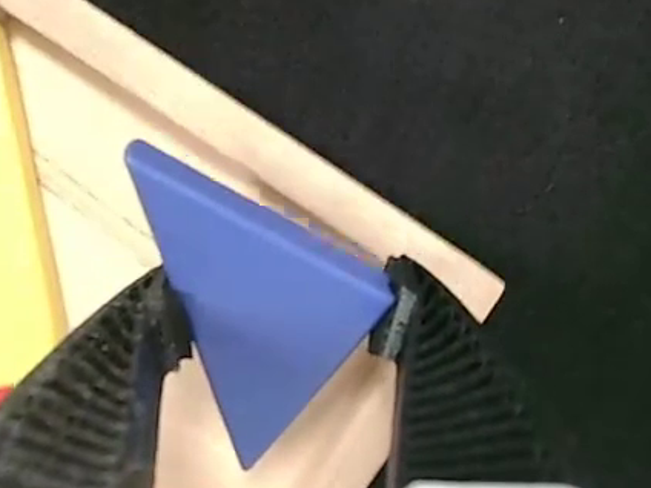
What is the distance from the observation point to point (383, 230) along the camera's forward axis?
0.141m

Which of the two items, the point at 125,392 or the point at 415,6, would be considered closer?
the point at 125,392

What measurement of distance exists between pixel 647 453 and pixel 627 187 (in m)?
0.056

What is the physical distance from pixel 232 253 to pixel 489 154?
2.43 inches

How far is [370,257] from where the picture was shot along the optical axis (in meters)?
0.141

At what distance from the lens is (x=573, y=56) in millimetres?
146

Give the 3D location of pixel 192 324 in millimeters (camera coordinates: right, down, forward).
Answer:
(-23, 14, 123)

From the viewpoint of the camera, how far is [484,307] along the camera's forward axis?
14.3 centimetres

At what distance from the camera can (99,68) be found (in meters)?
0.131

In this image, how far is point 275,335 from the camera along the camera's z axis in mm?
121

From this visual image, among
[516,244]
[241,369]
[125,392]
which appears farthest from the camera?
[516,244]

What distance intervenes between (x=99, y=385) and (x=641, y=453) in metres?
0.117

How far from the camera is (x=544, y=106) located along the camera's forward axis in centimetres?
14.6

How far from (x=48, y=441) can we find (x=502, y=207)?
0.324 ft

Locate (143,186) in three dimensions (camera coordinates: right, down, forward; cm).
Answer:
(-2.9, -0.9, 11.1)

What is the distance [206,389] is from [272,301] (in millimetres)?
36

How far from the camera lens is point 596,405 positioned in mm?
154

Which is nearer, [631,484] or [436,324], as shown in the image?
[436,324]

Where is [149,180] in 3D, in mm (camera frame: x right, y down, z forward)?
(-28, -10, 110)

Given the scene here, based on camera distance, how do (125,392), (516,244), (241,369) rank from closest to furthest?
(125,392) < (241,369) < (516,244)

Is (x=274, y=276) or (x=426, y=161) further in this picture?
(x=426, y=161)

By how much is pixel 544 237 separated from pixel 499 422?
0.065 metres

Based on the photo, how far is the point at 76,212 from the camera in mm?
137
